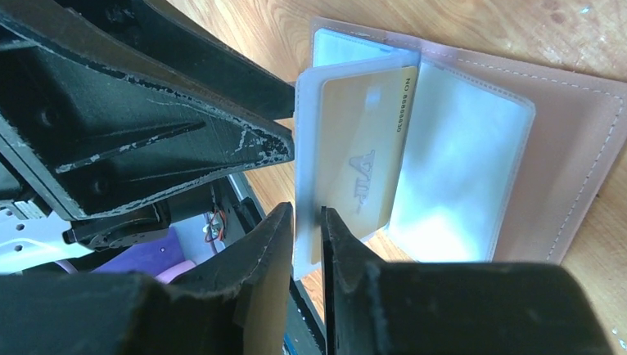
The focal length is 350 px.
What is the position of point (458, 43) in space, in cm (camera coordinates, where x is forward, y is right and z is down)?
(13.6, 5.8, -5.3)

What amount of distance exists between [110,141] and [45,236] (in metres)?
0.271

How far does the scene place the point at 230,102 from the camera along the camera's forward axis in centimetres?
12.2

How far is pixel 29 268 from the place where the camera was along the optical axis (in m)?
0.343

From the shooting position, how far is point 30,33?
0.293 feet

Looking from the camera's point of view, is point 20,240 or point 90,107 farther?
point 20,240

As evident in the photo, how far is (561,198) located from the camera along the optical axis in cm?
11.8

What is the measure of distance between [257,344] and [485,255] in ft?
0.360

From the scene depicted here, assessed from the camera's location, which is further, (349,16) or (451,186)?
(349,16)

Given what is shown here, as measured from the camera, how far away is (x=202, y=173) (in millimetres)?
136

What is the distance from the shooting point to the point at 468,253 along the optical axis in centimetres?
15.4

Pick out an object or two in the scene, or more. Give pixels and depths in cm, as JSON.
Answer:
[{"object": "pinkish-brown cover", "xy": [566, 163], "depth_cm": 11.3}]

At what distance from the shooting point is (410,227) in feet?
0.595

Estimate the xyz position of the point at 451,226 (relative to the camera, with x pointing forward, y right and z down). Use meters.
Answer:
(0.158, 0.062, 0.022)

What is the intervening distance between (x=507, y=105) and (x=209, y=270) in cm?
11.2

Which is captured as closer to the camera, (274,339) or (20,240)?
(274,339)

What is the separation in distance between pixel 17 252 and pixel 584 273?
16.06 inches

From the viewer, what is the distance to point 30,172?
0.113 m
